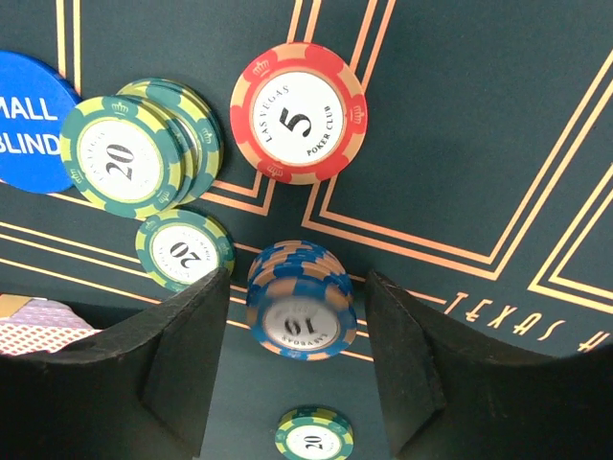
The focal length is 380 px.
Answer left or right: which side of the blue button disc is the hand on in the photo?
Right
Which sideways direction is toward the green chip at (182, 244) for the gripper, left or right?
Left
In the frame, which way do you look from the green chip to find the blue button disc: down or up?
Up
Is it true that advancing the gripper 2 cm would make its fingertips undershoot the blue button disc?
Yes
